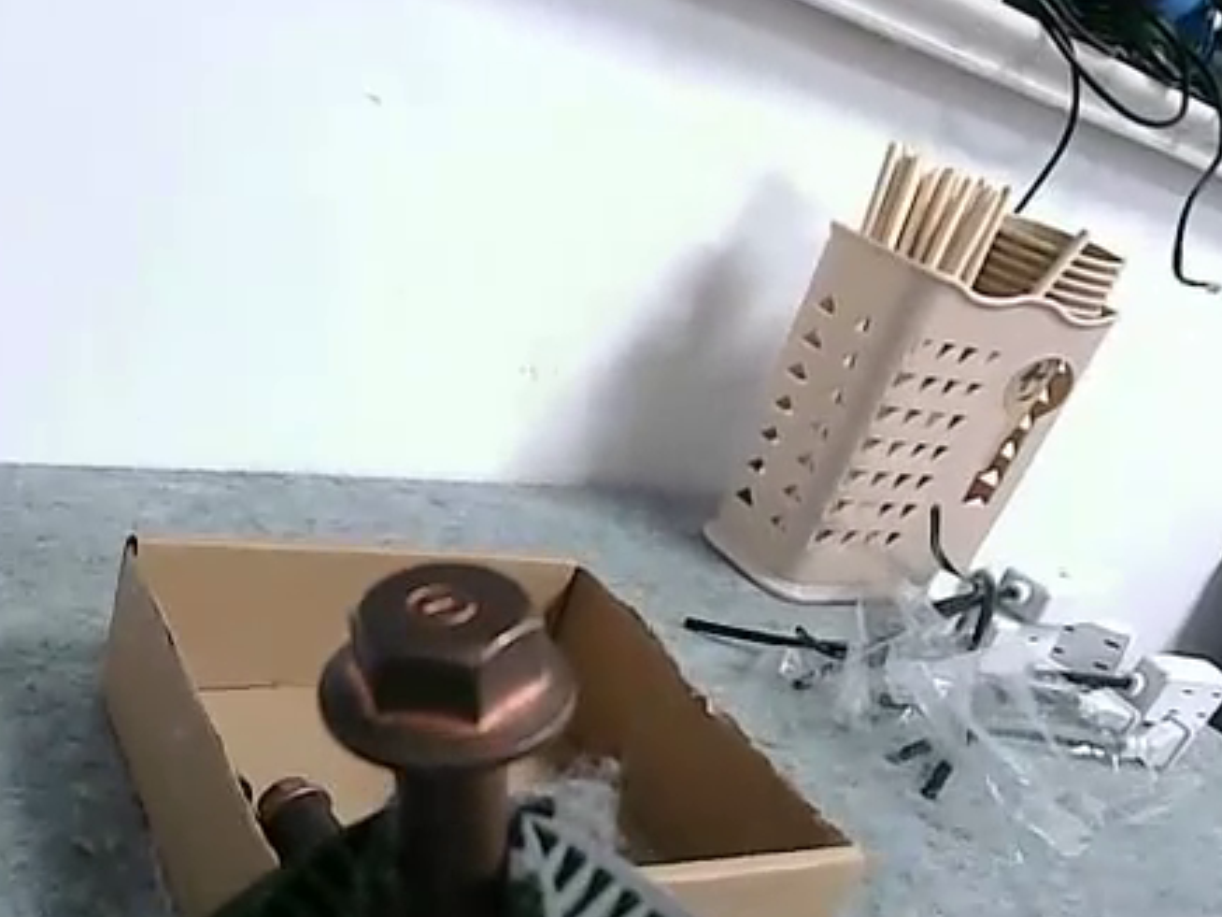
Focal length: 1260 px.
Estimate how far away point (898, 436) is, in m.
0.565
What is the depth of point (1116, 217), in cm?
74.7
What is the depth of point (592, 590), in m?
0.411
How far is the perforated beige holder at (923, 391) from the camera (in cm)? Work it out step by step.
Actual size ≈ 15.0 cm
Edge pixels: (835, 599), (966, 289)
Apparent size = √((966 − 835)² + (599 − 289)²) = 337 px
Depth = focal length × actual size ÷ apparent size = 1260 × 15.0 ÷ 337 = 56.1 cm
